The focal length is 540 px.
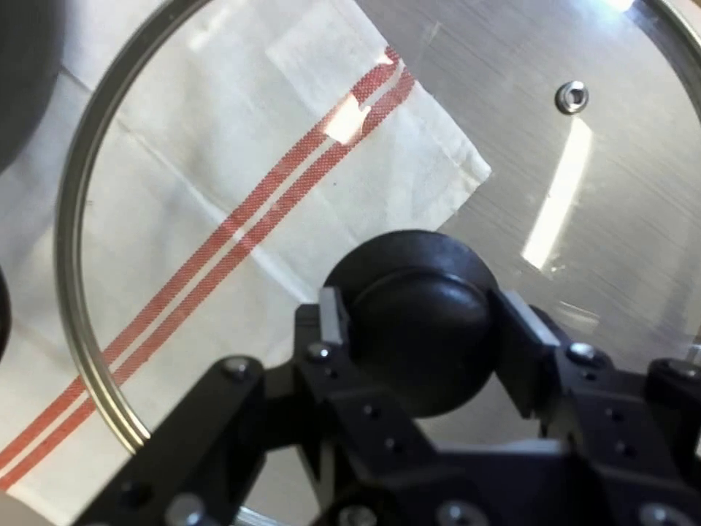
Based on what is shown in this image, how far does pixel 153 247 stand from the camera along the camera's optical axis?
32.1cm

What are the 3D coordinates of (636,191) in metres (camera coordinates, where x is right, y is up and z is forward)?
(0.168, 0.042, 0.329)

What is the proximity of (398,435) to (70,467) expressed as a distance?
1.205ft

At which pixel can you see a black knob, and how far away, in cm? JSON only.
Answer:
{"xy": [420, 344], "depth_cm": 15.0}

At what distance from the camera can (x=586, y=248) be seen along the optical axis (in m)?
0.34

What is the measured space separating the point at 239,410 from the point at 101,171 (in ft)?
0.82

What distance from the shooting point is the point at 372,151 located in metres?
0.31

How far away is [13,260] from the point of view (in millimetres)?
320

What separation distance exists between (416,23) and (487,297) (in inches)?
7.37

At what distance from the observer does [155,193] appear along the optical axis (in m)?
0.31

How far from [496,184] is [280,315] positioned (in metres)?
0.15

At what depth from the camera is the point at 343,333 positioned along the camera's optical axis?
138mm

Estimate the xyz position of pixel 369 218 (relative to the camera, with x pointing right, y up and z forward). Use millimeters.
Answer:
(11, 26, 319)

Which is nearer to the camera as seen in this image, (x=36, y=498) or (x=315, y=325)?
(x=315, y=325)

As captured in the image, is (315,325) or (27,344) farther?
(27,344)

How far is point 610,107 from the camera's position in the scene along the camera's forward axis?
31.2cm

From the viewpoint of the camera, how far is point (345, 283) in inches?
6.42

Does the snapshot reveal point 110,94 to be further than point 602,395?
Yes
